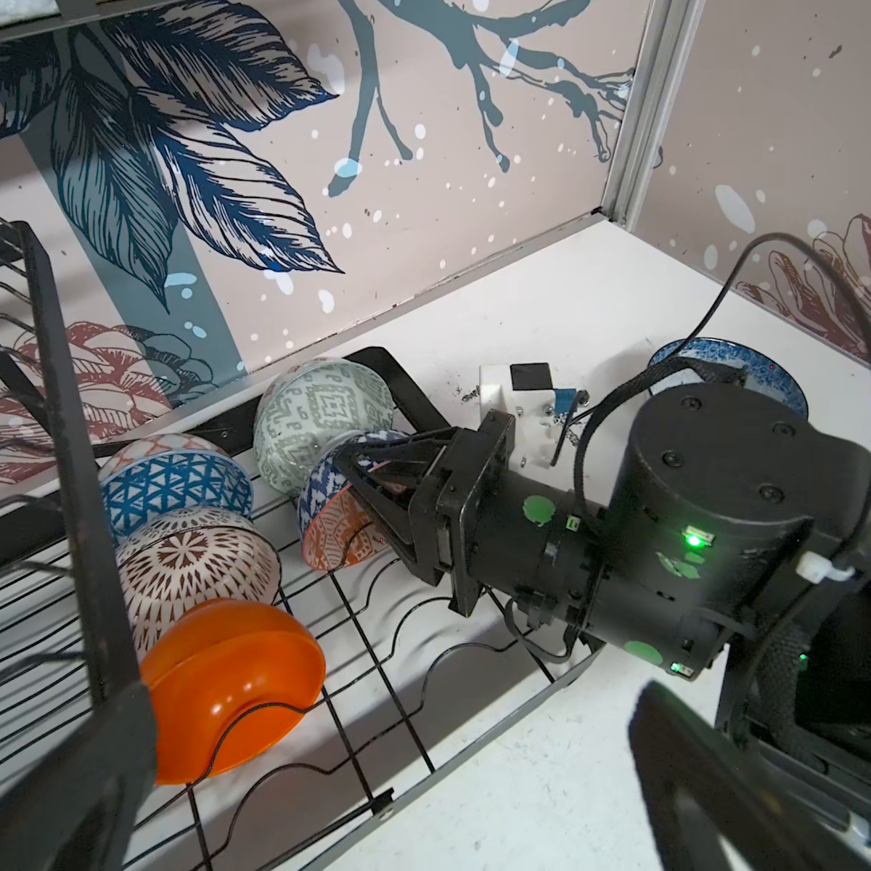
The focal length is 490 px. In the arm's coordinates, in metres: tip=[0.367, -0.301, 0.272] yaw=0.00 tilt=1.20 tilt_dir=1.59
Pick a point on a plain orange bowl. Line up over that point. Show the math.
Plain orange bowl: at (247, 673)
Where the gripper would land: (411, 835)
Gap right in the image ~ -0.093 m
Gap up in the image ~ 0.069 m
Image right, in the arm's axes = (cos(yaw), sin(yaw)) = (cos(0.00), sin(0.00)) = (1.000, 0.000)
Image up, in the arm's axes = (-sin(yaw), cos(yaw)) = (0.000, 1.000)
Move = gap right * image right + gap up * image up = -0.093 * (1.000, 0.000) + 0.069 * (0.000, 1.000) = (-0.093, 0.069) m
New position = tip + move = (0.367, -0.301) + (-0.093, 0.069) = (0.274, -0.232) m
Length of the move = sqrt((-0.093)**2 + 0.069**2) = 0.116 m
Lined up already (within 0.02 m)? 0.116 >= 0.02, so no
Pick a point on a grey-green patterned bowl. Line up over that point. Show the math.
Grey-green patterned bowl: at (334, 401)
Where the gripper would land: (411, 835)
Gap right in the image ~ -0.049 m
Gap up in the image ~ 0.256 m
Image right, in the arm's axes = (cos(yaw), sin(yaw)) = (cos(0.00), sin(0.00)) = (1.000, 0.000)
Image up, in the arm's axes = (-sin(yaw), cos(yaw)) = (0.000, 1.000)
Move = gap right * image right + gap up * image up = -0.049 * (1.000, 0.000) + 0.256 * (0.000, 1.000) = (-0.049, 0.256) m
New position = tip + move = (0.367, -0.301) + (-0.049, 0.256) = (0.318, -0.045) m
Length of the move = sqrt((-0.049)**2 + 0.256**2) = 0.261 m
Lined up already (within 0.02 m)? 0.261 >= 0.02, so no
